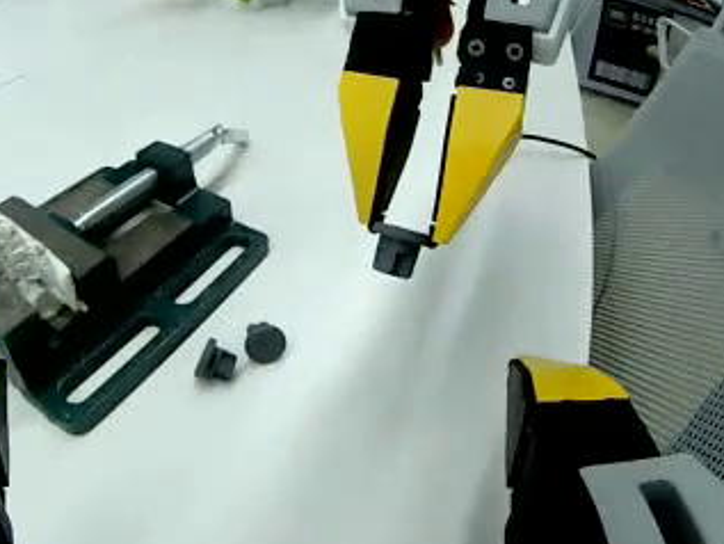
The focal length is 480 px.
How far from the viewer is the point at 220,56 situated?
1.637 feet

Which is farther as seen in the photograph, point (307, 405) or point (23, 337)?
point (307, 405)

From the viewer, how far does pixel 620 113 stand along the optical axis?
251.0 centimetres

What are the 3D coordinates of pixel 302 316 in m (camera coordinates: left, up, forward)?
(0.029, -0.022, 0.238)

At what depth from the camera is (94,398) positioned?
17.4 cm

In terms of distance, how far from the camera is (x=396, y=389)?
214 millimetres

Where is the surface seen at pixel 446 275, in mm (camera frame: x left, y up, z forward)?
(-49, -3, 276)

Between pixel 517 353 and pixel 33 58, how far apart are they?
0.603 metres

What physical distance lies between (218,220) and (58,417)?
13.5 centimetres

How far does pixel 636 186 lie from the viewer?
32.0 centimetres

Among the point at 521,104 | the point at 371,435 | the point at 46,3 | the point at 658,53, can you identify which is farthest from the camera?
the point at 658,53

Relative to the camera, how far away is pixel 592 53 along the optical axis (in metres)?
2.563

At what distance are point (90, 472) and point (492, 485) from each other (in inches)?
6.20

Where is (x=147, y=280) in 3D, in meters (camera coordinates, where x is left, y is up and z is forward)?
(0.100, -0.006, 0.213)

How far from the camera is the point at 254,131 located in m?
0.372

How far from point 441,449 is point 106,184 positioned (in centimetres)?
22.5

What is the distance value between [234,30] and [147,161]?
0.436m

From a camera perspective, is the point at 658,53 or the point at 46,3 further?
the point at 658,53

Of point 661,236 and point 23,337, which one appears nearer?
point 23,337

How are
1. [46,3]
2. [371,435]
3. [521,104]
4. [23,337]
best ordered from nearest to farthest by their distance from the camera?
[521,104] < [23,337] < [371,435] < [46,3]

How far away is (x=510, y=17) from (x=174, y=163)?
0.614 feet

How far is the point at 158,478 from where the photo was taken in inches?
6.38

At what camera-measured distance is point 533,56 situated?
0.135 meters
